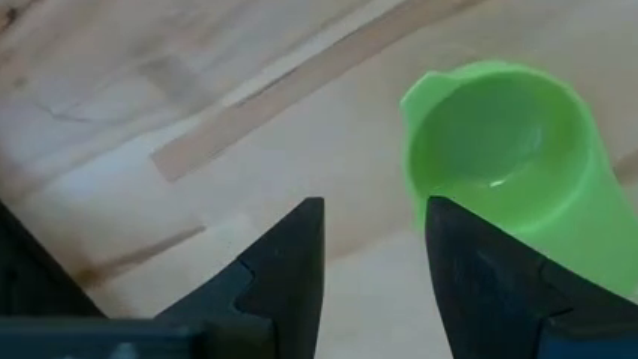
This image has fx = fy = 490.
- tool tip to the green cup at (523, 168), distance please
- 10.4 cm.
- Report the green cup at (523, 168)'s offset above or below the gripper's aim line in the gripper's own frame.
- 2.2 cm down.
